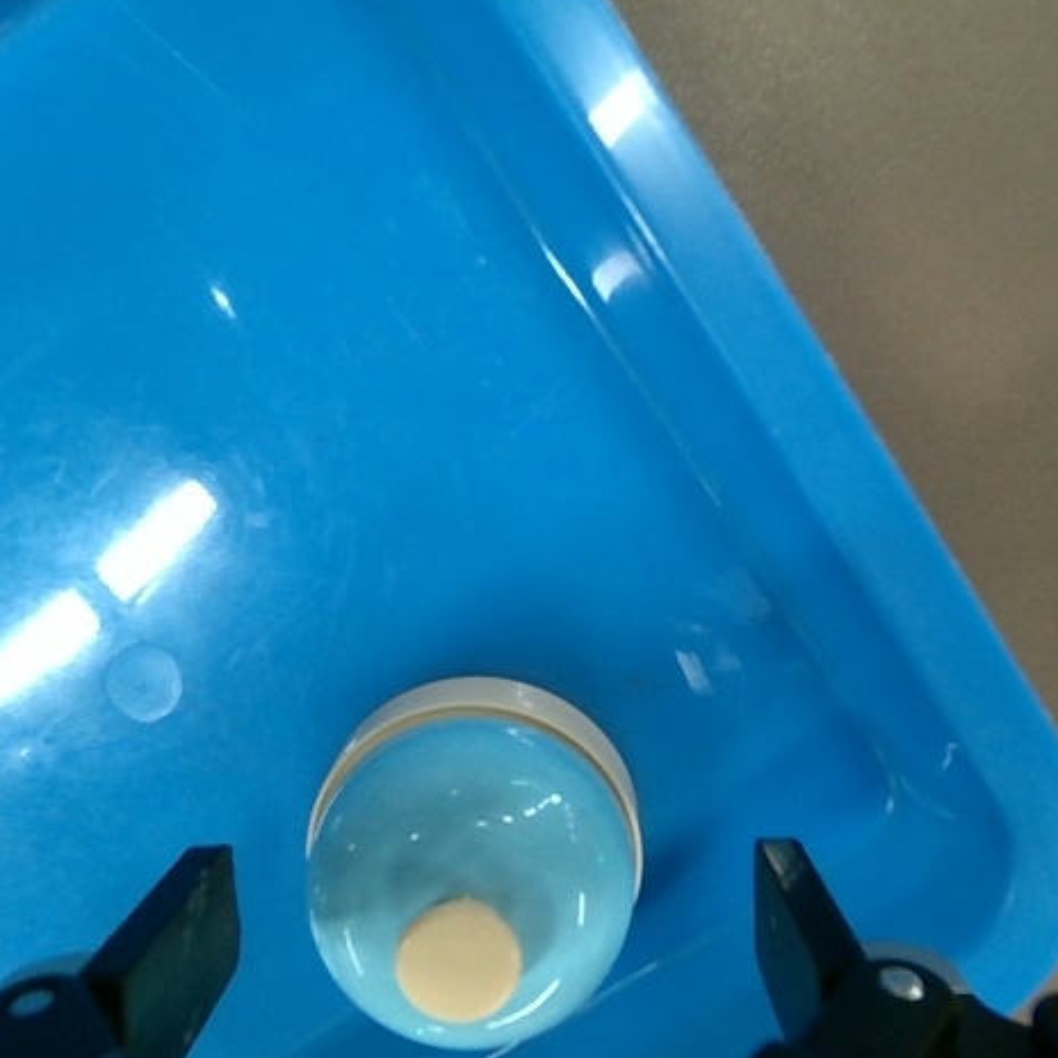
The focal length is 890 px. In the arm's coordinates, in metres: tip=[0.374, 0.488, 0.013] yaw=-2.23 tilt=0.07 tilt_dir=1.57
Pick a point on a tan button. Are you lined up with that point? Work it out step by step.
Tan button: at (459, 965)
Spot straight below the gripper: (494, 858)
Offset right in the picture ≈ -0.003 m
Offset up in the picture ≈ -0.006 m
Picture right, in the arm's axes = (cos(yaw), sin(yaw)) = (cos(-2.23), sin(-2.23)) = (-0.612, -0.790)
Picture up, in the arm's axes = (-sin(yaw), cos(yaw)) = (0.790, -0.612)
Move = offset right · picture right + offset up · picture up = -0.003 · (-0.612, -0.790) + (-0.006) · (0.790, -0.612) = (-0.003, 0.006) m
Goal = tip + move = (0.374, 0.488) + (-0.003, 0.006) = (0.371, 0.494) m
Length of the move = √((-0.003)² + 0.006²) = 0.007 m
Lined up (within 0.02 m)? 0.007 < 0.02, so yes
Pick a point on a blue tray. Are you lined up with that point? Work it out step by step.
Blue tray: at (847, 511)
Spot straight below the gripper: (494, 858)
Offset right in the picture ≈ 0.059 m
Offset up in the picture ≈ 0.066 m
Picture right, in the arm's axes = (cos(yaw), sin(yaw)) = (cos(-2.23), sin(-2.23)) = (-0.612, -0.790)
Picture up, in the arm's axes = (-sin(yaw), cos(yaw)) = (0.790, -0.612)
Move = offset right · picture right + offset up · picture up = 0.059 · (-0.612, -0.790) + 0.066 · (0.790, -0.612) = (0.016, -0.087) m
Goal = tip + move = (0.374, 0.488) + (0.016, -0.087) = (0.390, 0.401) m
Length of the move = √(0.016² + (-0.087)²) = 0.088 m
Lined up (within 0.02 m)? 0.088 ≥ 0.02, so no
